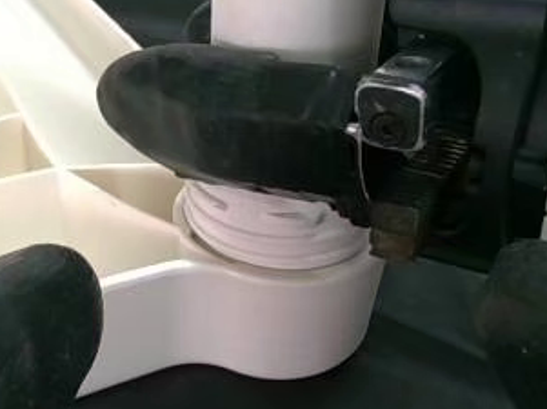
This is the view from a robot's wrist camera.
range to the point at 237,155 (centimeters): 11
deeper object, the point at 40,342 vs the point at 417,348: point at 417,348
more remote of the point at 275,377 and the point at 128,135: point at 275,377
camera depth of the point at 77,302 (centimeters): 9
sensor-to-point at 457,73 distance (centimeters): 11
